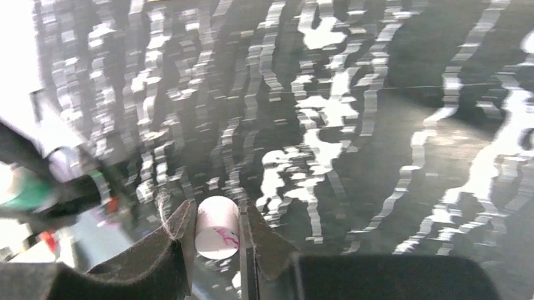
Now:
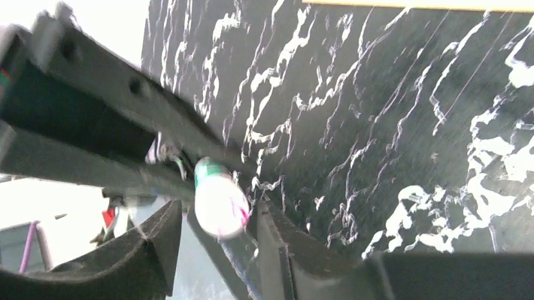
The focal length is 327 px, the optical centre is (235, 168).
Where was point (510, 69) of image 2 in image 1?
[303, 35]
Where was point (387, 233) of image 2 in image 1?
[265, 197]
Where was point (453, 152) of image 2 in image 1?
[287, 113]
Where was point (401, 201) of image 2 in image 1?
[265, 165]
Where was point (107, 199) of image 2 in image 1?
[25, 225]
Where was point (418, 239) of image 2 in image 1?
[287, 195]
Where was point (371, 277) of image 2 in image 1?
on the gripper
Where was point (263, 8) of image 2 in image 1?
[123, 14]
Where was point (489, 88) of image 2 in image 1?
[295, 53]
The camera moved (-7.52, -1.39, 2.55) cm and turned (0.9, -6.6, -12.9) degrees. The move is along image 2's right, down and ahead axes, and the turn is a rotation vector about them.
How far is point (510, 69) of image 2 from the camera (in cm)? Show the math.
Same point in image 1: (303, 35)
Lens distortion: small
With the camera's turn undone = (303, 35) rotated by (-0.9, 6.6, 12.9) degrees = (371, 60)
Disparity in x = 371 - 510 = -139 px
Pixels from centre = 371 - 235 = 136 px
Depth = (focal length * move right - pixels from centre * move ahead) / disparity = (327 * (-7.52) - 136 * 2.55) / (-139) = (-2459.04 - 346.8) / (-139) = -2805.84 / (-139) = 20.2 cm
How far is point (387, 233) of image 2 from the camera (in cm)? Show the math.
Same point in image 1: (265, 197)
Lens distortion: small
With the camera's turn undone = (265, 197) rotated by (-0.9, 6.6, 12.9) degrees = (295, 213)
Disparity in x = 295 - 387 = -92 px
Pixels from centre = 295 - 235 = 60 px
Depth = (focal length * move right - pixels from centre * move ahead) / disparity = (327 * (-7.52) - 60 * 2.55) / (-92) = (-2459.04 - 153) / (-92) = -2612.04 / (-92) = 28.4 cm
